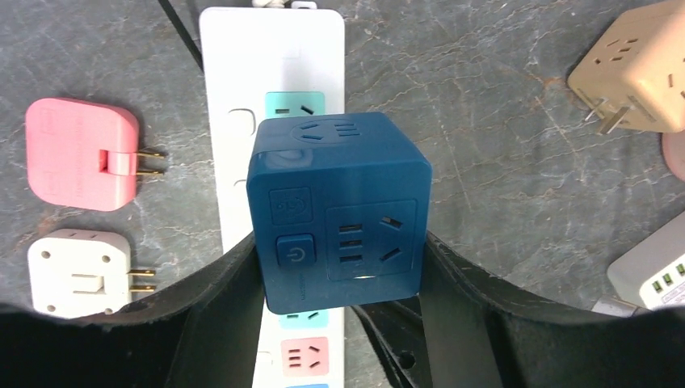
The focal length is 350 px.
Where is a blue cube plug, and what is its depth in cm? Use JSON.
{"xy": [338, 175], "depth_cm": 10.7}
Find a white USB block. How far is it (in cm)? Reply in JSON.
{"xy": [81, 274], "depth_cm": 22.9}
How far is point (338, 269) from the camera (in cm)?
12.1
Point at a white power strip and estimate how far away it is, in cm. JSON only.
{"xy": [645, 274], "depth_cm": 27.3}
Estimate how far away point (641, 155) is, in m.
0.27
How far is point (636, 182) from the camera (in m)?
0.28
